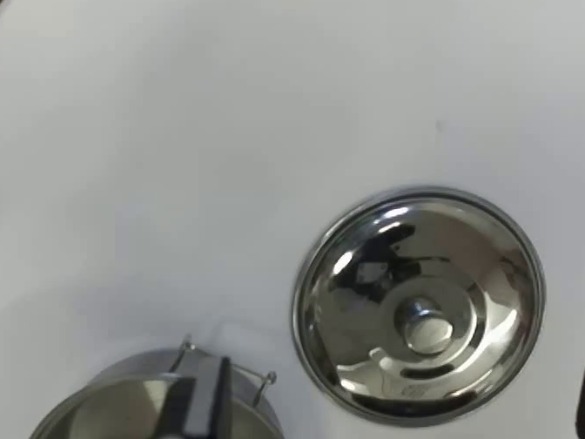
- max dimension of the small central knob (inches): 1.0
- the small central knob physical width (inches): 0.7
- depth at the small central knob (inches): 9.7
